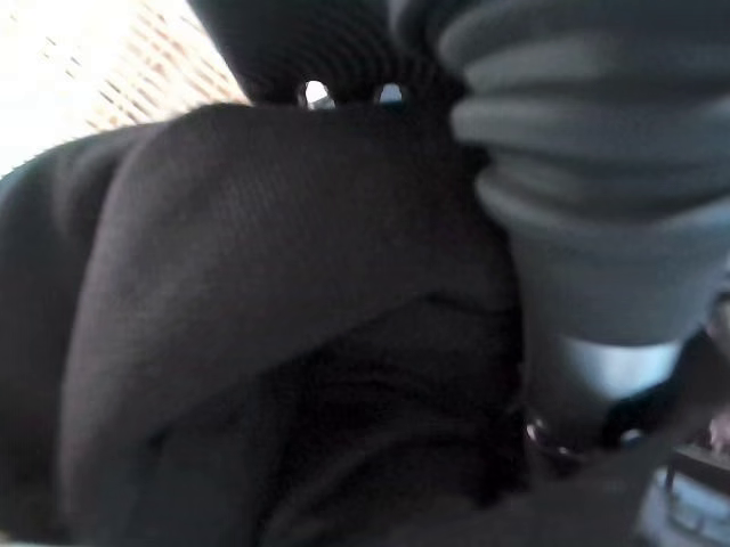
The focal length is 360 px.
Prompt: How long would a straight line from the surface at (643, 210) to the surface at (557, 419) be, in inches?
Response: They're about 2.1 inches apart.

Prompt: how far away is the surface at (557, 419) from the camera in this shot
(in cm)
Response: Estimated at 8.3 centimetres.

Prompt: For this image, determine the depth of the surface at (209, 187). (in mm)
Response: Maybe 63 millimetres.

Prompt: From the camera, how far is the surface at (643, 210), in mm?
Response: Its depth is about 51 millimetres.

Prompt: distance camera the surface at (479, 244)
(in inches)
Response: Maybe 2.7 inches.

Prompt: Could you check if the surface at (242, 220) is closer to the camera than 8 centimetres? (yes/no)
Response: yes

